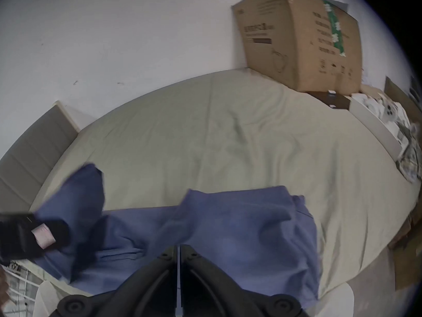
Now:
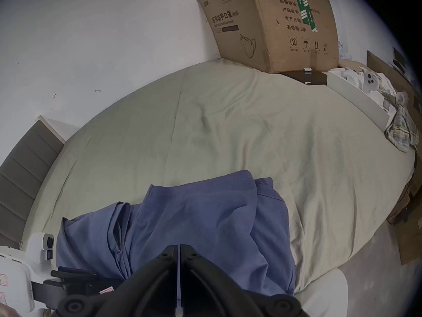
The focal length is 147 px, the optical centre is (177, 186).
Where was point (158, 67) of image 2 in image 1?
[184, 69]
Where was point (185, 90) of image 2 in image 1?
[214, 96]
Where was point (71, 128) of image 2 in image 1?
[88, 117]
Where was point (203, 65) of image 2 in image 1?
[230, 73]
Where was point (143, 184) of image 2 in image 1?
[174, 186]
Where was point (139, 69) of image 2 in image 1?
[165, 68]
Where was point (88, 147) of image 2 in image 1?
[107, 138]
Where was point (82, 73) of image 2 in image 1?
[106, 64]
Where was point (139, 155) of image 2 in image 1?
[169, 155]
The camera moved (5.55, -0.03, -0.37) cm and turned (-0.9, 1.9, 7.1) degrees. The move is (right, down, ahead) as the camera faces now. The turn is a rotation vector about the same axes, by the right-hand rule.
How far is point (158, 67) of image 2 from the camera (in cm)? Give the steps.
Match in image 1: (184, 69)
Lens distortion: too large to triangulate
Depth ≈ 80.5 cm
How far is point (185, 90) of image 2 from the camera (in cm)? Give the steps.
Match in image 1: (214, 96)
Lens distortion: too large to triangulate
Depth ≈ 51.1 cm
